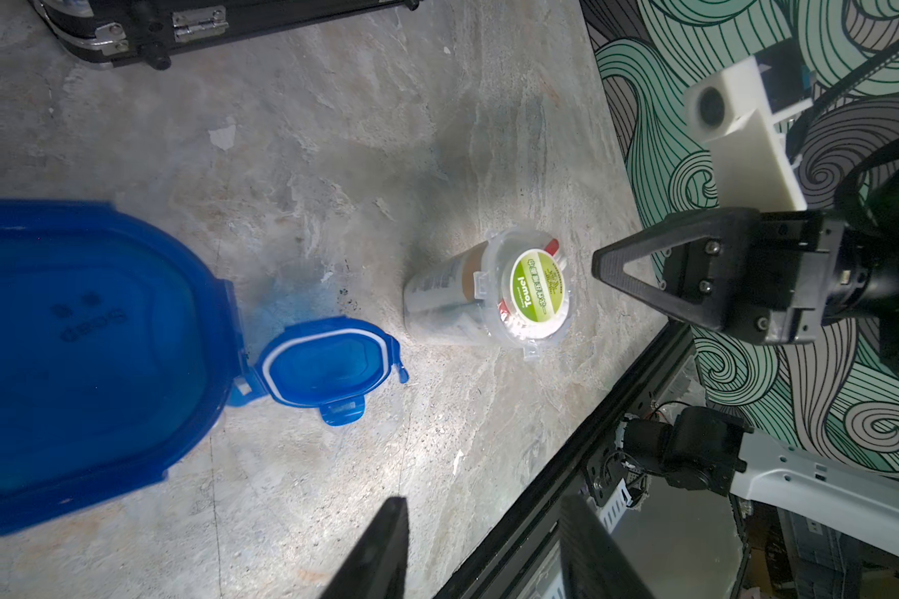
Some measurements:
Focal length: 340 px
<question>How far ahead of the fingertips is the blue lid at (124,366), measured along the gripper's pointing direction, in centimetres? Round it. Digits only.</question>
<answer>3</answer>
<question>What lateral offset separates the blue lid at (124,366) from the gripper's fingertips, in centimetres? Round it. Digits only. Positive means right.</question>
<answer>-11</answer>
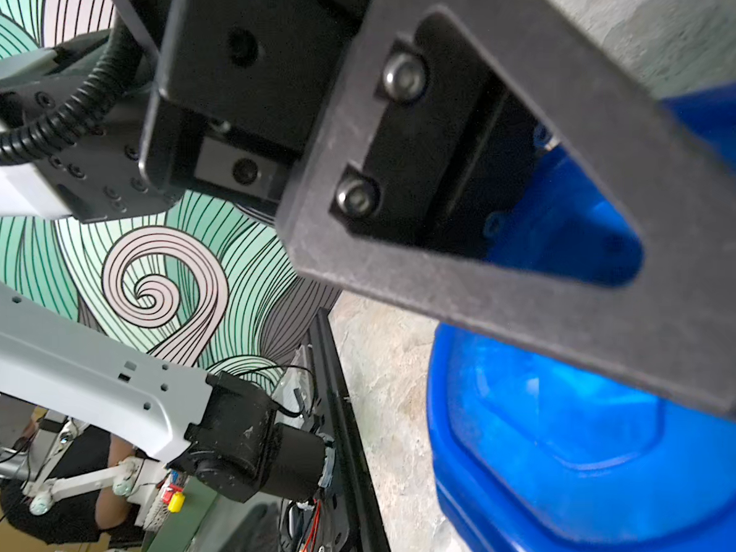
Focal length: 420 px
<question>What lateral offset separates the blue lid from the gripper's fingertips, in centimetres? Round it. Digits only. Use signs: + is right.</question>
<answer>+3</answer>
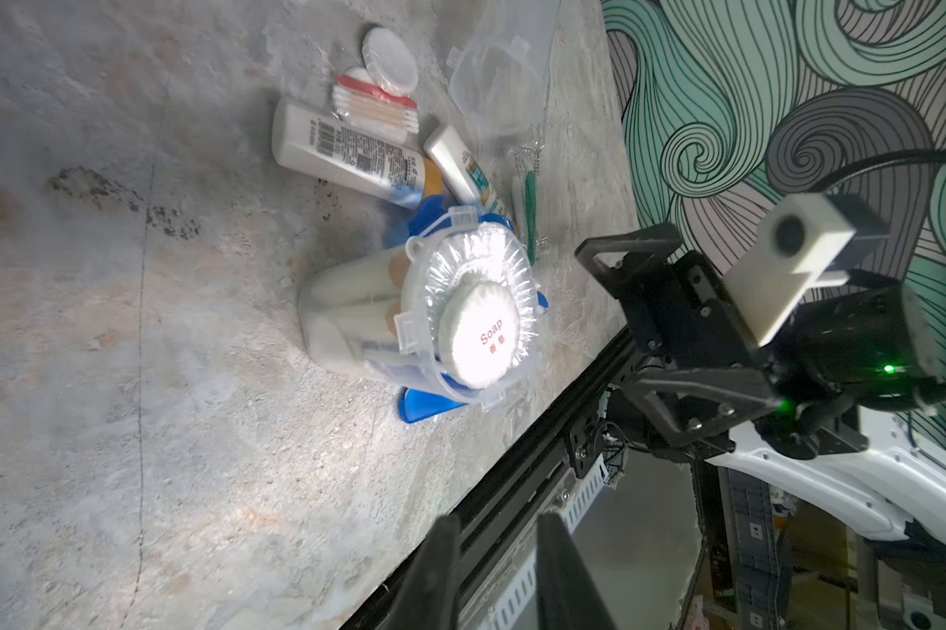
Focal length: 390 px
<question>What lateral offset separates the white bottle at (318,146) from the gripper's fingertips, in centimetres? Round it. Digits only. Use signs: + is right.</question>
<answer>-11</answer>
